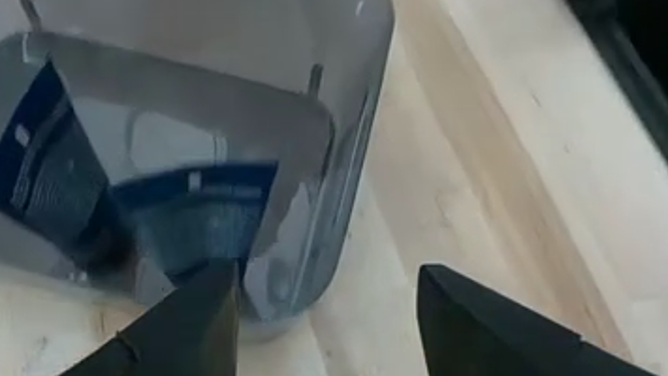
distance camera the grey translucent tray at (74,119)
Looks like 18.8 cm.
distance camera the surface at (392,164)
Looks like 28.8 cm.
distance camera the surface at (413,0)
Looks like 32.9 cm.
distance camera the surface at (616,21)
Looks like 33.3 cm.
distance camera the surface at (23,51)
Looks like 28.6 cm.
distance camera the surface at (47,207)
Looks like 18.3 cm.
